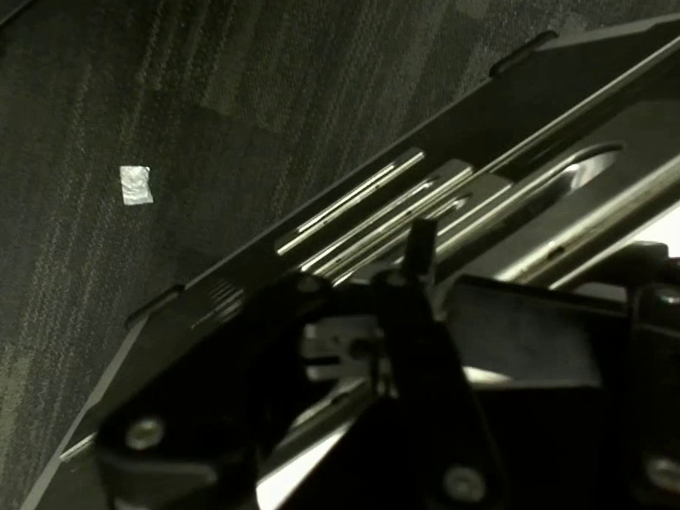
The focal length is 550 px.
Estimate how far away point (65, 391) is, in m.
1.084
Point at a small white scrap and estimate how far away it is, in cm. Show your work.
Position in the image: (136, 186)
Opposite edges: (134, 165), (139, 205)
Size in pixels = sqrt((139 - 134)^2 + (205 - 165)^2) = 40 px
Actual size ≈ 7.4 cm
Depth = focal length * actual size / size in pixels = 550 * 7.4 / 40 = 101.8 cm
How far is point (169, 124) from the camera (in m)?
1.005
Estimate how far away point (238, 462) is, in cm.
8.6
